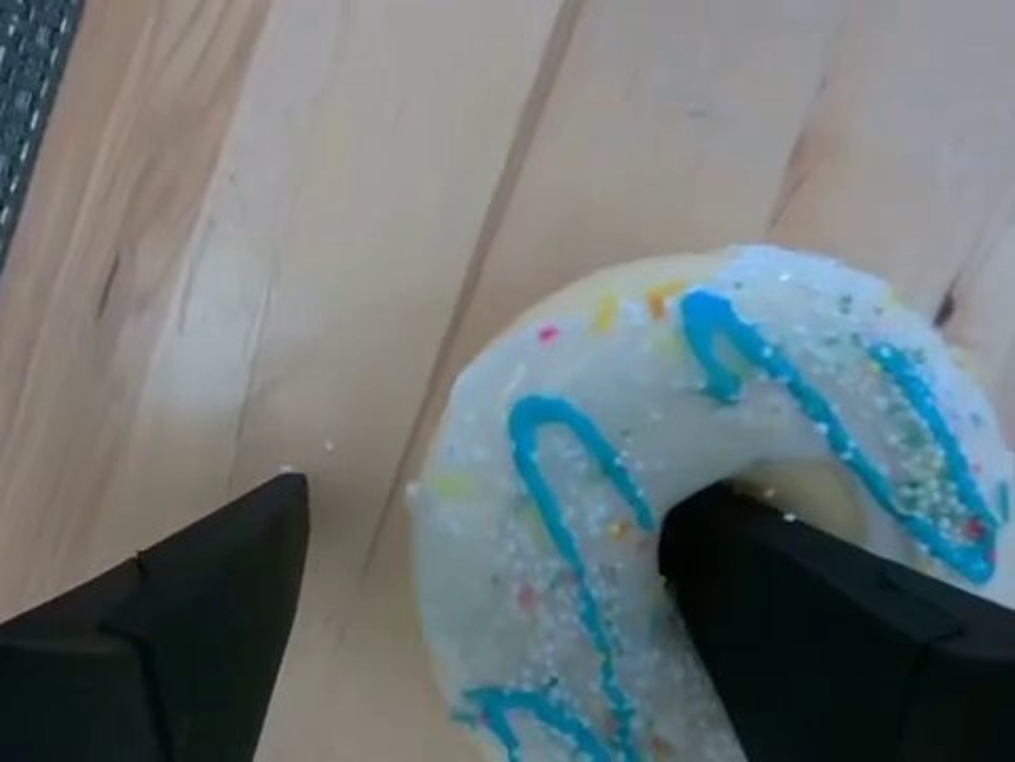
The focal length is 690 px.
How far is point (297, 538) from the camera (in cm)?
9.9
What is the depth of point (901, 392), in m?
0.08
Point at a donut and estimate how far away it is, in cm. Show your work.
Location: (734, 367)
Edges: (434, 663), (940, 339)
Apparent span = √((940 − 434)² + (663 − 339)²) = 601 px
Physical span ≈ 7.1 cm
Distance = focal length × physical span / apparent span = 690 × 7.1 / 601 = 8.2 cm
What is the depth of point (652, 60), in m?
0.10
